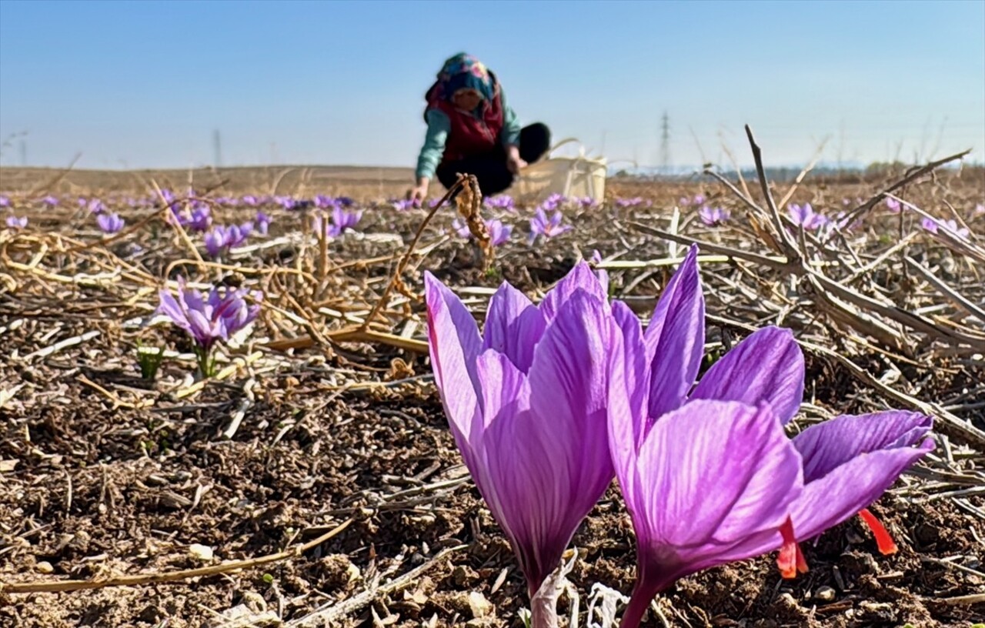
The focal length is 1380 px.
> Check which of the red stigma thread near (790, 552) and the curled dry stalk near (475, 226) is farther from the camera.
the curled dry stalk
